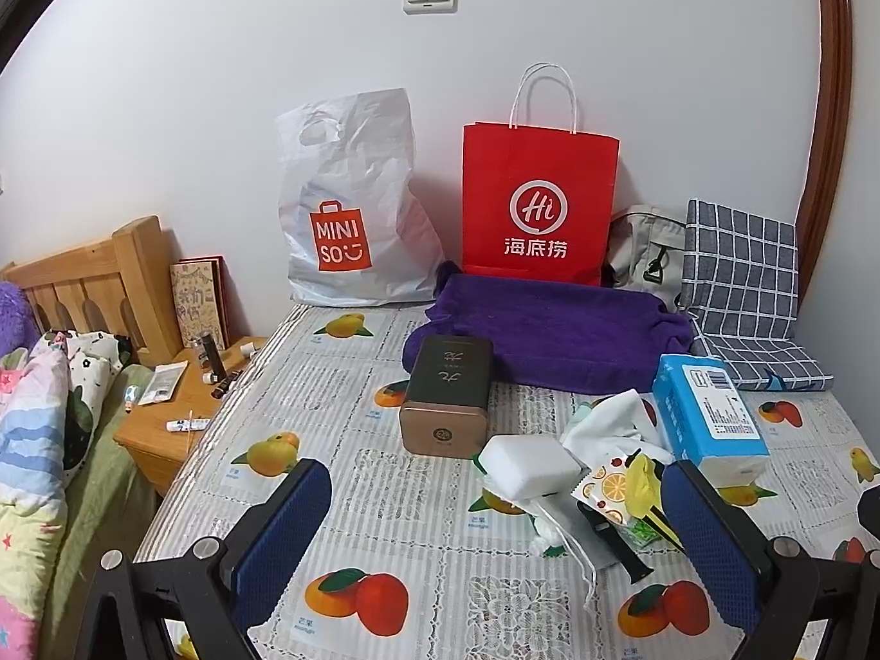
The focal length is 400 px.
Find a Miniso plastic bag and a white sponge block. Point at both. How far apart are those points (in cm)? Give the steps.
Miniso plastic bag: pixel (350, 206), depth ≈ 46.7 cm
White sponge block: pixel (531, 461), depth ≈ 31.1 cm
Difference across the image ≈ 35.4 cm
Depth difference = 46.7 - 31.1 = 15.6 cm
Total distance = √(difference across the image² + depth difference²) = √(35.4² + 15.6²) = 38.7 cm
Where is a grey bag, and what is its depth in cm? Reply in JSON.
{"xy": [646, 254], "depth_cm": 61.2}
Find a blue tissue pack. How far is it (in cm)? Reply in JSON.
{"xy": [707, 415], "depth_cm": 36.0}
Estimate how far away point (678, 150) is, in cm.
60.5
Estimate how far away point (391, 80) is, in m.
0.543
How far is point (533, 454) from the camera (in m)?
0.321
